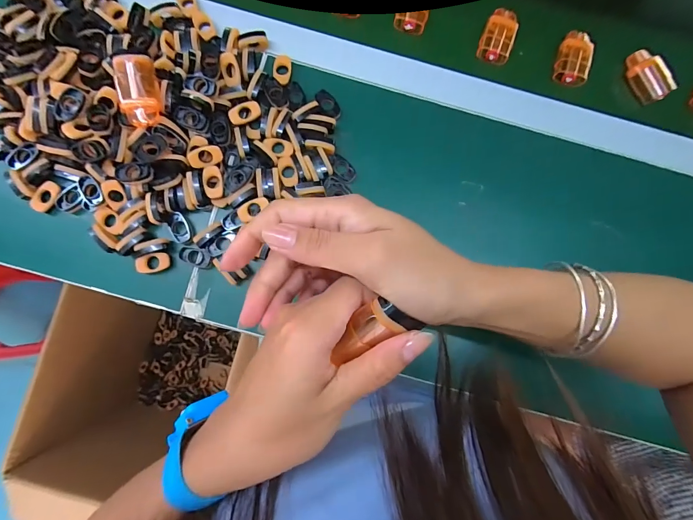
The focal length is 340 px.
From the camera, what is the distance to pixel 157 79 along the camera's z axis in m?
0.332

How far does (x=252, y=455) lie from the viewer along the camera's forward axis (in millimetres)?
164

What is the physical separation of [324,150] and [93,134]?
222 mm

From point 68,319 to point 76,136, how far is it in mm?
474

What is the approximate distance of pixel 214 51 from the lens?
35.1cm

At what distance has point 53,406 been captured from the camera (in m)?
0.651

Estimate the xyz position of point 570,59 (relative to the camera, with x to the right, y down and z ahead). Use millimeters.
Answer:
(252, -227, 382)

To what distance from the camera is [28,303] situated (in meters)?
1.142

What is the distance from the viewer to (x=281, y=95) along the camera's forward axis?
36.1 centimetres

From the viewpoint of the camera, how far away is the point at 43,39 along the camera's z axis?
347 mm

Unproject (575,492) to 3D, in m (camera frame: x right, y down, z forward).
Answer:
(0.107, 0.108, 0.161)

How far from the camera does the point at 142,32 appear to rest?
361 mm

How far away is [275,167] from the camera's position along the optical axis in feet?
1.167

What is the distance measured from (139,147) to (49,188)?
0.367ft

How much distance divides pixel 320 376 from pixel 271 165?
254mm

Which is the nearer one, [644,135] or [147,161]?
[147,161]

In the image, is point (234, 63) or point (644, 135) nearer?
point (234, 63)

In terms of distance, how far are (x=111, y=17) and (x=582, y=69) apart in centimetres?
52.3

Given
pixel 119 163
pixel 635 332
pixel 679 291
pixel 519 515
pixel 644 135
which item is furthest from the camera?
pixel 644 135

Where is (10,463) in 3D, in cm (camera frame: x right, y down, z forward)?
(-58.7, 35.4, 60.3)

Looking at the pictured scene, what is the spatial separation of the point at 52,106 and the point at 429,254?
1.278ft

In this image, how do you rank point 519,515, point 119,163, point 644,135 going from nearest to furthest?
1. point 519,515
2. point 119,163
3. point 644,135

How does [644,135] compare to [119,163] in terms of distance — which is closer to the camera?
[119,163]
